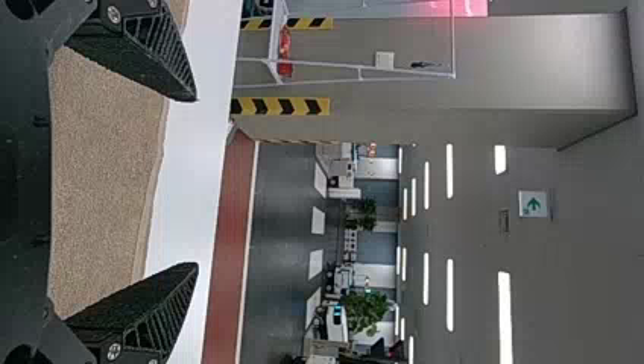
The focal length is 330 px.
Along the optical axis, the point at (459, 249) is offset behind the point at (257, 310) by 2.1 m.
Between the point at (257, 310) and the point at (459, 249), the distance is 3.7 m.
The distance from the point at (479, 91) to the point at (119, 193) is 2.2 m.
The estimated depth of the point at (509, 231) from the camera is 3.7 m.
